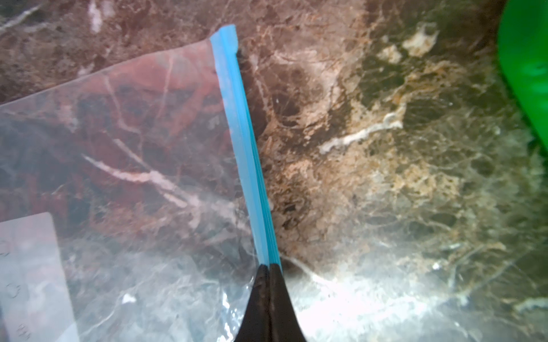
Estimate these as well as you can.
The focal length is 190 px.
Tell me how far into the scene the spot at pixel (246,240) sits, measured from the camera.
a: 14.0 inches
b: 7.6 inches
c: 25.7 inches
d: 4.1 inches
d
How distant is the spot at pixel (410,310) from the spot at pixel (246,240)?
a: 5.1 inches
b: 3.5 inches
b
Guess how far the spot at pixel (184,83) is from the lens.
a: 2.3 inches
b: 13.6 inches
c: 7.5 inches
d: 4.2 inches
d
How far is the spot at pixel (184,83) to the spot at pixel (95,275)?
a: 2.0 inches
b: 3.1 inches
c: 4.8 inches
c
